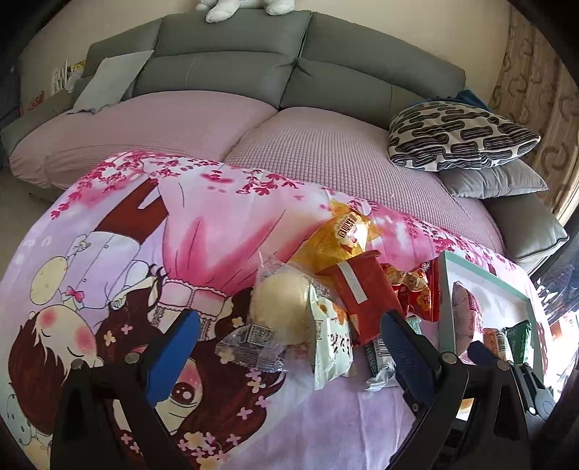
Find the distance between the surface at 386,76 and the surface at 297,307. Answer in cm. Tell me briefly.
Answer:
~98.8 cm
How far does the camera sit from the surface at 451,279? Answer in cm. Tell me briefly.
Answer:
Somewhere near 25.9 cm.
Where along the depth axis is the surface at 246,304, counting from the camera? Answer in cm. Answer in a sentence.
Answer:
I'd estimate 19.1 cm.
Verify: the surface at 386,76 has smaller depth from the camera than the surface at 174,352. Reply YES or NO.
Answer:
NO
